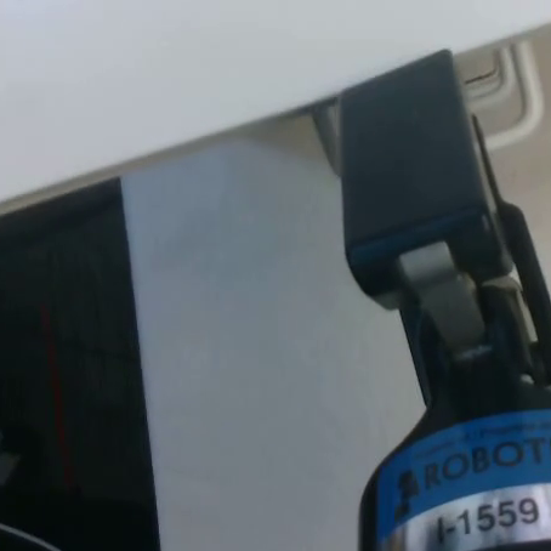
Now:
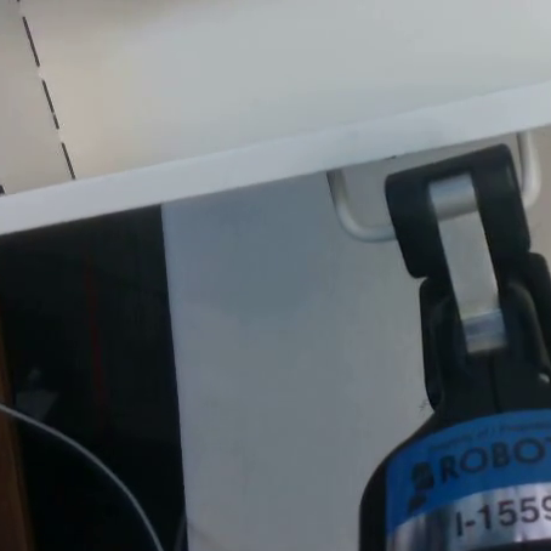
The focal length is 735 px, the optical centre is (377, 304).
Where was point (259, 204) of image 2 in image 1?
[237, 318]
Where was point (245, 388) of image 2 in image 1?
[227, 496]
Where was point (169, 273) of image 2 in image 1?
[146, 386]
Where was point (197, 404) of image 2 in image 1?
[177, 513]
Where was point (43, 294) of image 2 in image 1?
[1, 356]
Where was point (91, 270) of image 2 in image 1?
[51, 330]
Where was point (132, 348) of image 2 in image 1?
[96, 408]
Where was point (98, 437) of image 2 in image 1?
[63, 499]
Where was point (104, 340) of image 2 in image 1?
[67, 401]
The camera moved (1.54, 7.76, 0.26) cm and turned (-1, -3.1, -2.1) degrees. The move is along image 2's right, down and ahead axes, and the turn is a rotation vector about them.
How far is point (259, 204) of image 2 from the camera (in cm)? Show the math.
In image 1: (237, 318)
Lens distortion: small
With the camera's turn undone = (237, 318) rotated by (1, 3.1, 2.1) degrees = (278, 301)
Disparity in y = 301 - 204 = 97 px
Pixels from centre = 301 - 304 = -3 px
Depth = (focal length × move down - pixels from centre × move ahead) / disparity = (735 × 7.76 - (-3) × 0.26) / 97 = (5703.6 - (-0.78)) / 97 = 5704.38 / 97 = 58.8 cm
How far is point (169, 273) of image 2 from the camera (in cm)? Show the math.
In image 1: (146, 386)
Lens distortion: small
With the camera's turn undone = (146, 386) rotated by (1, 3.1, 2.1) degrees = (187, 364)
Disparity in y = 364 - 273 = 91 px
Pixels from centre = 364 - 304 = 60 px
Depth = (focal length × move down - pixels from centre × move ahead) / disparity = (735 × 7.76 - 60 × 0.26) / 91 = (5703.6 - 15.6) / 91 = 5688 / 91 = 62.5 cm
